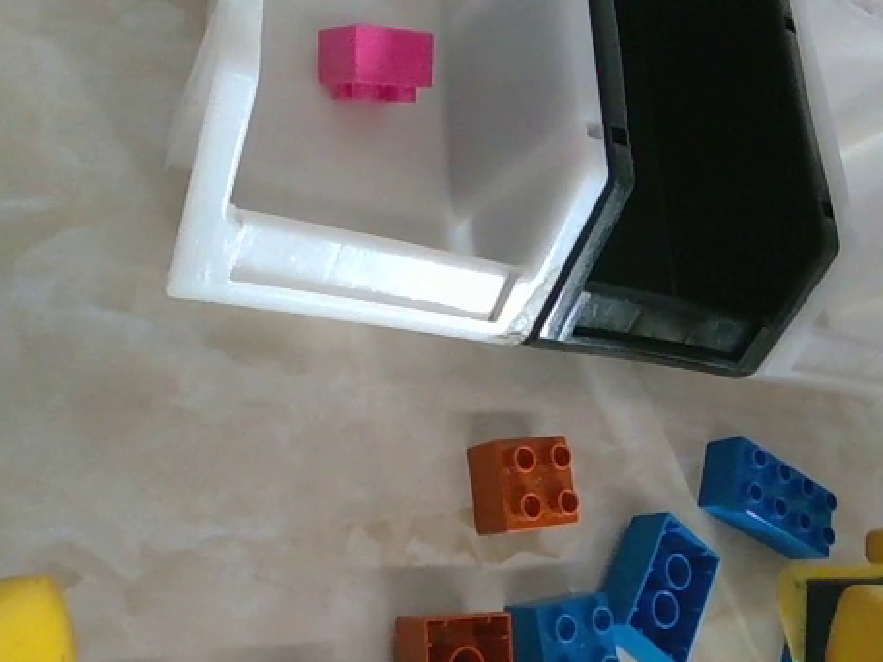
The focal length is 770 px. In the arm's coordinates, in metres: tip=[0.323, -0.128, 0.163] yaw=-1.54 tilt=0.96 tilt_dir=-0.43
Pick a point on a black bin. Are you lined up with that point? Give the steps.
Black bin: at (707, 142)
Spot straight below the gripper: (164, 625)
Offset right in the image: about 0.205 m
Offset up in the image: about 0.213 m
Image right, in the arm's axes = (cos(yaw), sin(yaw)) = (cos(-1.54), sin(-1.54)) = (0.031, -1.000)
Image up, in the arm's axes = (-sin(yaw), cos(yaw)) = (1.000, 0.031)
Move = offset right * image right + offset up * image up = 0.205 * (0.031, -1.000) + 0.213 * (1.000, 0.031) = (0.219, -0.198) m
New position = tip + move = (0.323, -0.128) + (0.219, -0.198) = (0.542, -0.326) m
Distance to move = sqrt(0.219^2 + (-0.198)^2) = 0.295 m
Lined up (within 0.02 m)? 0.295 >= 0.02, so no
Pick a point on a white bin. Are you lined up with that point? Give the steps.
White bin: at (256, 240)
Spot straight below the gripper: (164, 625)
Offset right in the image: about 0.001 m
Offset up in the image: about 0.102 m
Image right, in the arm's axes = (cos(yaw), sin(yaw)) = (cos(-1.54), sin(-1.54)) = (0.031, -1.000)
Image up, in the arm's axes = (-sin(yaw), cos(yaw)) = (1.000, 0.031)
Move = offset right * image right + offset up * image up = 0.001 * (0.031, -1.000) + 0.102 * (1.000, 0.031) = (0.102, 0.002) m
New position = tip + move = (0.323, -0.128) + (0.102, 0.002) = (0.425, -0.126) m
Distance to move = sqrt(0.102^2 + 0.002^2) = 0.102 m
Lined up (within 0.02 m)? 0.102 >= 0.02, so no
